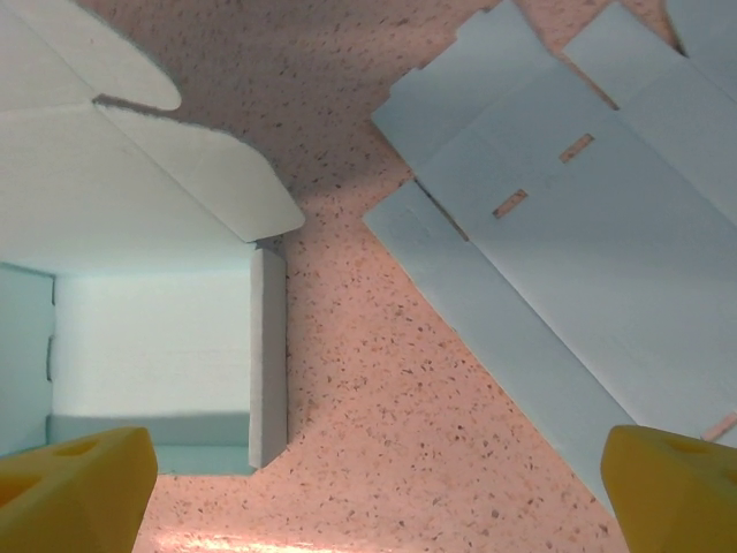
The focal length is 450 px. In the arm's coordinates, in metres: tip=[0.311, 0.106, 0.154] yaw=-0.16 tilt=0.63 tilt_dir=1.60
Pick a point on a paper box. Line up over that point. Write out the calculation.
Paper box: at (144, 298)
Spot straight below the gripper: (415, 389)
Offset right in the picture: about -0.155 m
Offset up in the picture: about 0.051 m
Picture right, in the arm's axes = (cos(yaw), sin(yaw)) = (cos(-0.16), sin(-0.16)) = (0.987, -0.159)
Picture up, in the arm's axes = (-sin(yaw), cos(yaw)) = (0.159, 0.987)
Move = offset right * picture right + offset up * picture up = -0.155 * (0.987, -0.159) + 0.051 * (0.159, 0.987) = (-0.145, 0.075) m
Goal = tip + move = (0.311, 0.106) + (-0.145, 0.075) = (0.166, 0.181) m
Distance to move = sqrt((-0.145)^2 + 0.075^2) = 0.163 m
Lined up before the move (within 0.02 m)? 0.163 >= 0.02, so no
